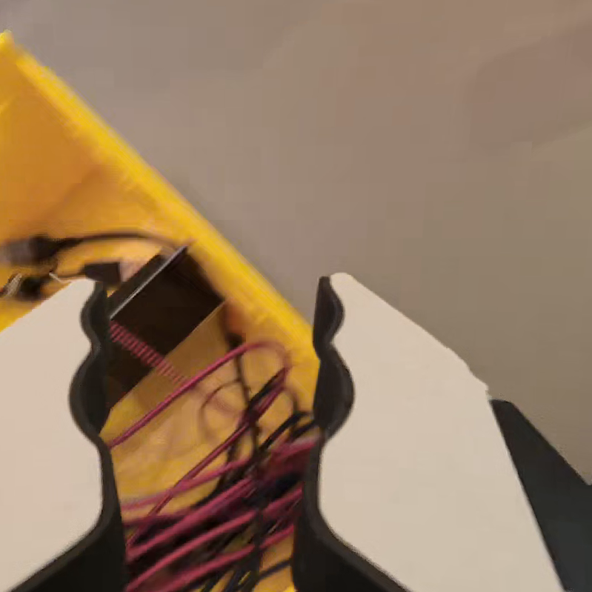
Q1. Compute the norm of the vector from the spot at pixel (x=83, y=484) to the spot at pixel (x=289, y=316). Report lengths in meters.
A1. 0.149 m

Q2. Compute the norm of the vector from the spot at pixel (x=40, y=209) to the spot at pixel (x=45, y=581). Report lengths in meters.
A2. 0.345 m

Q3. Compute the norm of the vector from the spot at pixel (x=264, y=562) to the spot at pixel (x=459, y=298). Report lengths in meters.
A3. 0.163 m

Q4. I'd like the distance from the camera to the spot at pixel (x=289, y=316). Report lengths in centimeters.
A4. 21.8 cm

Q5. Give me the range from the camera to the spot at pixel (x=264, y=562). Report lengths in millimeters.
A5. 288 mm

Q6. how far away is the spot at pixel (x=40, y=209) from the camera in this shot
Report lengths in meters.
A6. 0.365 m

